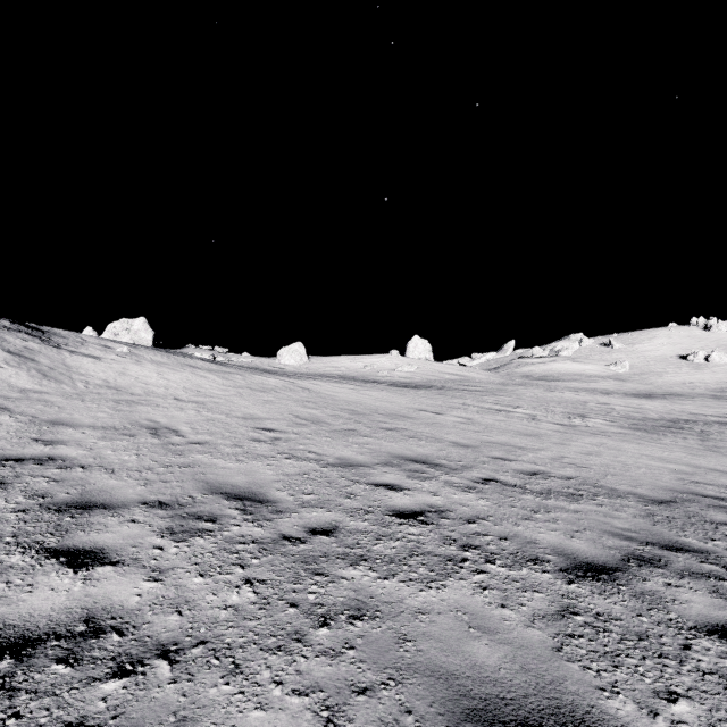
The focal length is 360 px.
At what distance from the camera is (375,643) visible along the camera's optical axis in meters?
2.67

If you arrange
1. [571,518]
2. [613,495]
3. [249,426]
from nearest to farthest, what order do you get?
[571,518], [613,495], [249,426]

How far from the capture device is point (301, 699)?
2.17 m

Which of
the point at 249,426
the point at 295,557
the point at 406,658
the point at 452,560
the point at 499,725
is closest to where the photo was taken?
the point at 499,725

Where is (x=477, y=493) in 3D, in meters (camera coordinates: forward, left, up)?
(6.30, -1.98, -2.26)

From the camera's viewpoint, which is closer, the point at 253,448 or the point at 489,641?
the point at 489,641

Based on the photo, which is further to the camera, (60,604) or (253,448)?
(253,448)

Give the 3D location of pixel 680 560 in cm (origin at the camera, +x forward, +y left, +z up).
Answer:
(449, -392, -244)

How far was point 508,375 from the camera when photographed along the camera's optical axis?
71.2 meters

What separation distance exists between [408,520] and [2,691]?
390cm

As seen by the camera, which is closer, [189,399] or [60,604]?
[60,604]

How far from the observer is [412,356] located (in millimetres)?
44969

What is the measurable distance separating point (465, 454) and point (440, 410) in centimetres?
729

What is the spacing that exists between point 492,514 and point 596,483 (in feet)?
12.4

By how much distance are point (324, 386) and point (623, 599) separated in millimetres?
16429

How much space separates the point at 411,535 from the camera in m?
4.50

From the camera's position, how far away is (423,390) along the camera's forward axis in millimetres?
23766

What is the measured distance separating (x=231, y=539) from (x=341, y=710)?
2243mm

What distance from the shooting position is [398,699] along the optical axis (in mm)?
2225

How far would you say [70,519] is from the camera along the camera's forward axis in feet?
12.8

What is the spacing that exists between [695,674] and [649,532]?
3.19m

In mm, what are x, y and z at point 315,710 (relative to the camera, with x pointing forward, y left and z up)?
(2104, 279, -2008)

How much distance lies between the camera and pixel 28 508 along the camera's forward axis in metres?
4.02
